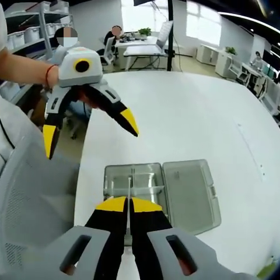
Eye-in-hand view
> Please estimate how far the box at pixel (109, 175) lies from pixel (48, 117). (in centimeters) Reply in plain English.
distance from the box at pixel (109, 175) to pixel (48, 117) is roughly 16.3cm
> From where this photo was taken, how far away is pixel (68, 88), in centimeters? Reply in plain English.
From where the picture was taken, pixel (68, 88) is about 17.4cm away.
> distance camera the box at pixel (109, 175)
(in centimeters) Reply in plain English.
The box at pixel (109, 175) has a depth from the camera of 24.2cm.
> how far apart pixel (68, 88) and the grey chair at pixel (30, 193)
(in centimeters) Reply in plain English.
distance from pixel (68, 88) to the grey chair at pixel (30, 193) is roughly 21.9cm
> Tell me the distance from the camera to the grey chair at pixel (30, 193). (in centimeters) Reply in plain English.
The camera is separated from the grey chair at pixel (30, 193) by 15.3cm.
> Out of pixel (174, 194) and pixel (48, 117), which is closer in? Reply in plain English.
Between pixel (174, 194) and pixel (48, 117), the lens is nearest to pixel (48, 117).
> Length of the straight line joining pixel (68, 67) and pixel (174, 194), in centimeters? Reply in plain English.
As the crow flies, pixel (68, 67) to pixel (174, 194) is 29.3cm.
